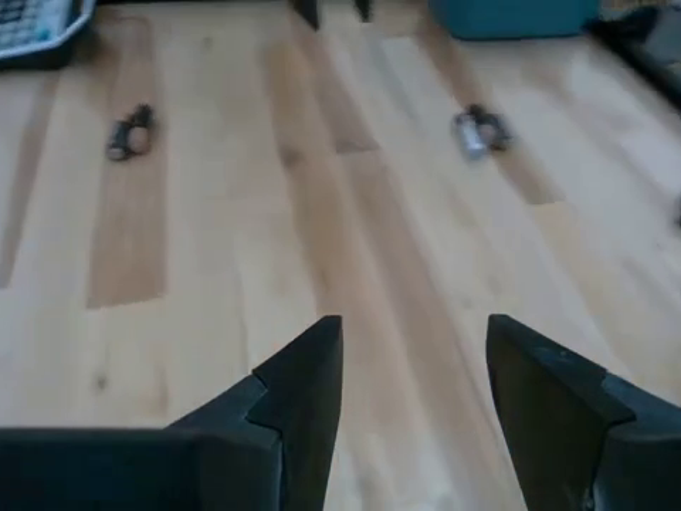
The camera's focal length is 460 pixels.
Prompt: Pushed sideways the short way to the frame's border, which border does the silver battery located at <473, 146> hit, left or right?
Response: right

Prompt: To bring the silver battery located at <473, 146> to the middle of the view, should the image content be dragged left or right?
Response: left

